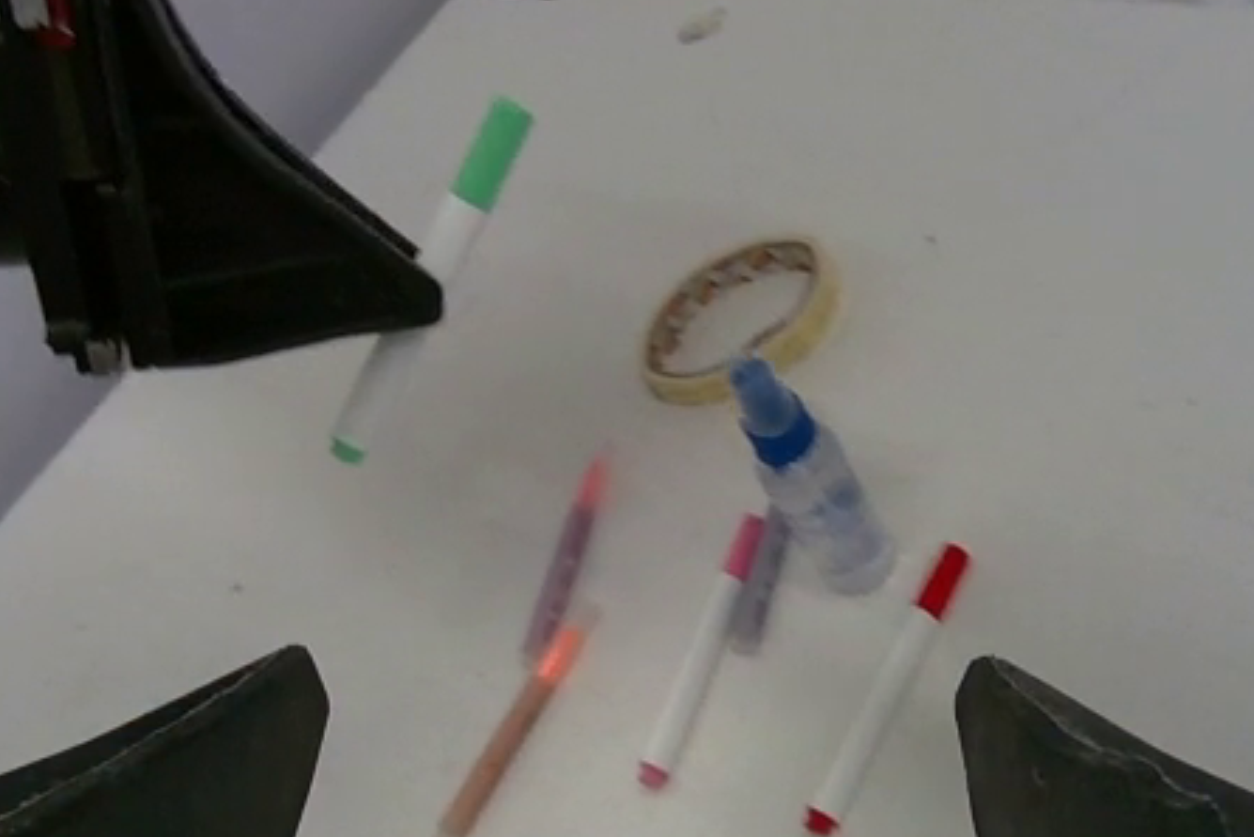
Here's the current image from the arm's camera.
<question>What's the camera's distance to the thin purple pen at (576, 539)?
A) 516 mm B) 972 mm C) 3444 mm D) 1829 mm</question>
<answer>A</answer>
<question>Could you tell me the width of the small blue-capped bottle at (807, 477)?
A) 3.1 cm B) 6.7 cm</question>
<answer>A</answer>
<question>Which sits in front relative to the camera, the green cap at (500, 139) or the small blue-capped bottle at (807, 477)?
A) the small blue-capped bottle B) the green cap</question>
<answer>B</answer>
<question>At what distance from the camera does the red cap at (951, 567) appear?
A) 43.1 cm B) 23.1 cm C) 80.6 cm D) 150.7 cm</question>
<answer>A</answer>
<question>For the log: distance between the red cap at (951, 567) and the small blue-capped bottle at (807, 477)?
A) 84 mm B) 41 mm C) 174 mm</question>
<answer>A</answer>
